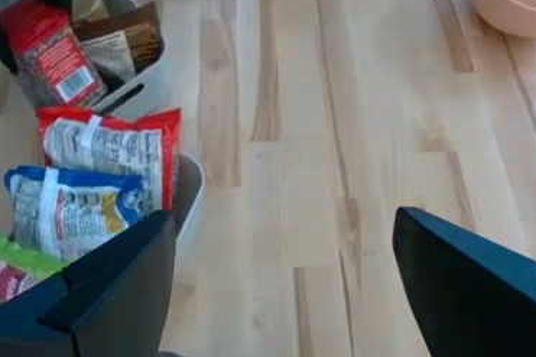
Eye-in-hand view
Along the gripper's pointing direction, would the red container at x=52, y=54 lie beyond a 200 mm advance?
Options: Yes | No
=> Yes
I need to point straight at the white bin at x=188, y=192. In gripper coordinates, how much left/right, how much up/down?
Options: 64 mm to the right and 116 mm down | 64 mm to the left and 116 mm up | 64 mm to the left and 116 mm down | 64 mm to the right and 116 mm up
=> 64 mm to the left and 116 mm down
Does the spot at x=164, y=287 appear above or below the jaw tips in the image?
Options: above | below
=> below
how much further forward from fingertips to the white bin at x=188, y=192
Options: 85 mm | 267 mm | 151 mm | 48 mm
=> 267 mm
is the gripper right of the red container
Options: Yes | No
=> Yes
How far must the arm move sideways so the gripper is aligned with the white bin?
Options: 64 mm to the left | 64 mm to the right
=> 64 mm to the left
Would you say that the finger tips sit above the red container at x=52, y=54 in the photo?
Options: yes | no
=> no
